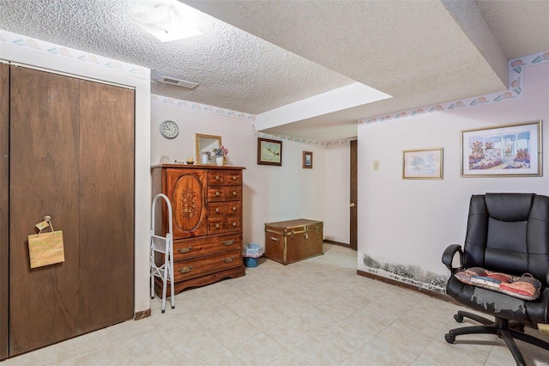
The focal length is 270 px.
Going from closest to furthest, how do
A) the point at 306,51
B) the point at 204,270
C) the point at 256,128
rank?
the point at 306,51, the point at 204,270, the point at 256,128

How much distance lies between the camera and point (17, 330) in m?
1.95

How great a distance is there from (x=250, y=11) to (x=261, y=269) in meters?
3.30

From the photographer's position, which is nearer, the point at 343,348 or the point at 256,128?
the point at 343,348

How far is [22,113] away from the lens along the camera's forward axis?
197cm

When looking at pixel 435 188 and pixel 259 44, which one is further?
pixel 435 188

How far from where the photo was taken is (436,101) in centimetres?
281

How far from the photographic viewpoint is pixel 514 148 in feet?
7.93

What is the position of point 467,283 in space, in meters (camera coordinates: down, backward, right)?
(0.75, -1.98, 1.44)

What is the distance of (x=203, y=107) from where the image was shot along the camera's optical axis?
3.78 m

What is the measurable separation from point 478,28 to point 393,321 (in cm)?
235

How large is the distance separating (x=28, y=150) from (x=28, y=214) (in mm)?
475

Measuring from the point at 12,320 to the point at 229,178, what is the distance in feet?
7.47

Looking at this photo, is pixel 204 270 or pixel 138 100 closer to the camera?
pixel 138 100

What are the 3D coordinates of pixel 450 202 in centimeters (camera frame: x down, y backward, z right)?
(20, -282, 186)

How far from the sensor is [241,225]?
11.8 ft

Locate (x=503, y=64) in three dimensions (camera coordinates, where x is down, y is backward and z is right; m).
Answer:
(-0.99, -2.25, 1.92)

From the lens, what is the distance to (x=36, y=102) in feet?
6.61

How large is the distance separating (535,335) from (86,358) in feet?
11.6

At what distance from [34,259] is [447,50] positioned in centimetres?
323

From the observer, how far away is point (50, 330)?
207cm

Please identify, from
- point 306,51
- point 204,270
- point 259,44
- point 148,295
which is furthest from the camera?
point 204,270

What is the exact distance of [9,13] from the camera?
176cm
